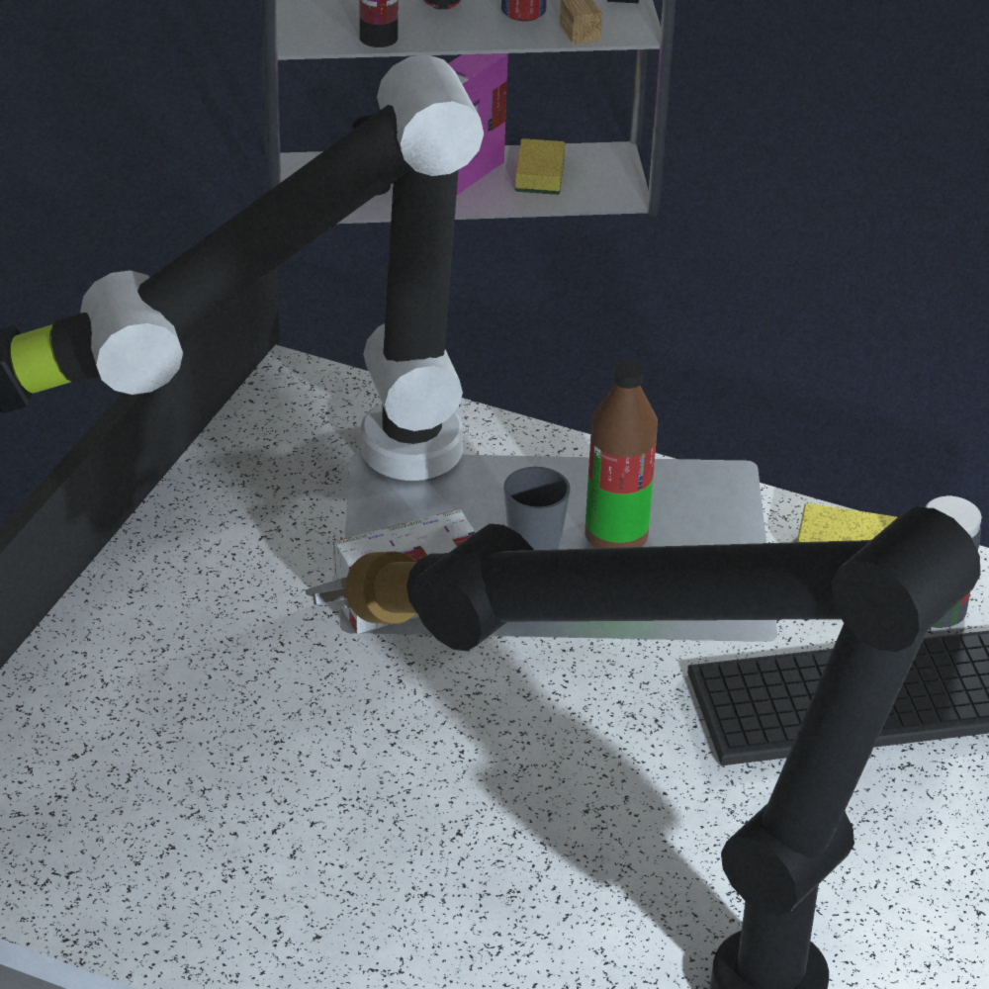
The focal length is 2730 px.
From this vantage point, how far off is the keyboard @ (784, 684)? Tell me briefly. 2.64 meters or so.
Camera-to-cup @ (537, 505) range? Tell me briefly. About 2.77 meters from the camera.
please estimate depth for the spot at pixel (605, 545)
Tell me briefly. The camera is 2.80 meters from the spot at pixel (605, 545).
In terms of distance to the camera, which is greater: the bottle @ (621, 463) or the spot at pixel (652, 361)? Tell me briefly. The spot at pixel (652, 361) is more distant.
